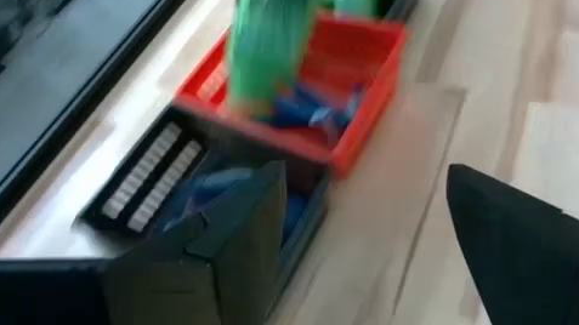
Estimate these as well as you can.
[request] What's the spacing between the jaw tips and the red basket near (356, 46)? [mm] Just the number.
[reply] 214
